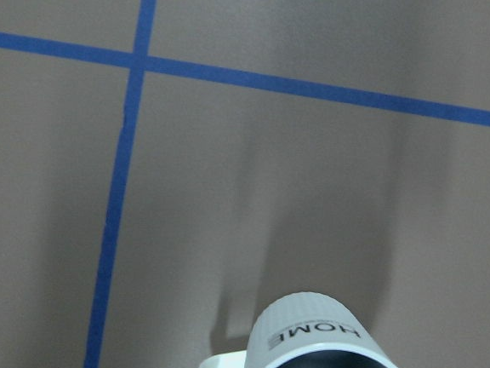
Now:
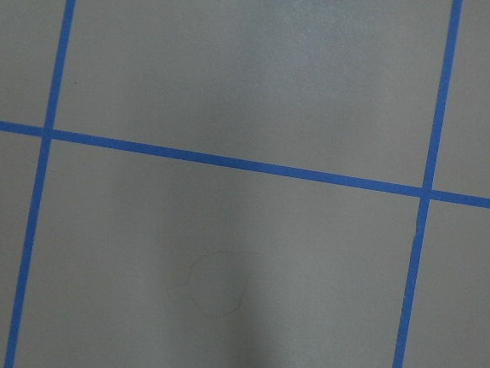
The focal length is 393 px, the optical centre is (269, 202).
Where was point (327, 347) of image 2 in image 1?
out of view
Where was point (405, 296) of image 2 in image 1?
[107, 224]
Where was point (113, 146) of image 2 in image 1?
out of view
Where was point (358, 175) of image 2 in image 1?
[31, 32]
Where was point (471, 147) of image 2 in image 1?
out of view
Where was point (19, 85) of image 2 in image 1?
out of view
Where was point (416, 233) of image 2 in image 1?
[123, 125]
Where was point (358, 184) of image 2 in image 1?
[31, 47]
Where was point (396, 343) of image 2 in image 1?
[95, 296]
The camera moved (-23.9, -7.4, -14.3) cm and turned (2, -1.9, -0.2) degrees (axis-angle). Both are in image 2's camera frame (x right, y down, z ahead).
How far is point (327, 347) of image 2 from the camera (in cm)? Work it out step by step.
Match in image 1: out of view, so can't triangulate
Depth by eye ≈ 40.8 cm
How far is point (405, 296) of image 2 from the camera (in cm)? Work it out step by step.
Match in image 1: (107, 224)
Lens distortion: small
With the camera's turn undone = (107, 224) rotated by (-2, 1.9, 0.2) degrees = (122, 237)
Parallax in x = 122 − 405 = -283 px
Pixels from centre = 122 − 269 = -147 px
Depth = (focal length × move right − pixels from centre × move ahead) ÷ parallax = (393 × (-23.9) − (-147) × (-14.3)) ÷ (-283) = (-9392.7 − 2102.1) ÷ (-283) = -11494.8 ÷ (-283) = 40.6 cm
